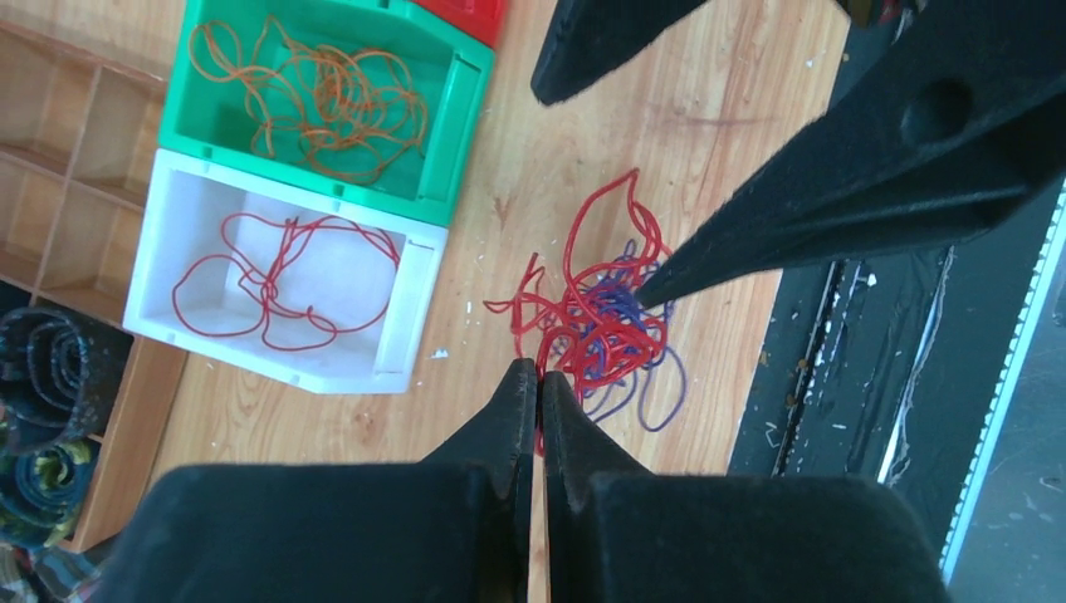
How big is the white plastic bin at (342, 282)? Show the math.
Real span ≈ 18.7 cm
Opposite edges: (140, 243), (424, 323)
Apparent span = √((424 − 140)² + (323 − 243)²) = 295 px
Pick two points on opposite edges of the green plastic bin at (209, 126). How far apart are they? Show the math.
Real span ≈ 18.5 cm
Opposite edges: (177, 49), (474, 126)
Apparent span = √((474 − 177)² + (126 − 49)²) = 307 px
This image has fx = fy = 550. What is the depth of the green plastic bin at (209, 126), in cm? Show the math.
Distance = focal length × real span / apparent span = 550 × 18.5 / 307 = 33.1 cm
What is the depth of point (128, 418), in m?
0.394
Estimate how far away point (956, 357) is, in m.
0.366
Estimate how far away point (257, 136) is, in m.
0.368
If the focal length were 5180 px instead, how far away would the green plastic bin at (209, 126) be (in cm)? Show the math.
Distance = focal length × real span / apparent span = 5180 × 18.5 / 307 = 312.1 cm
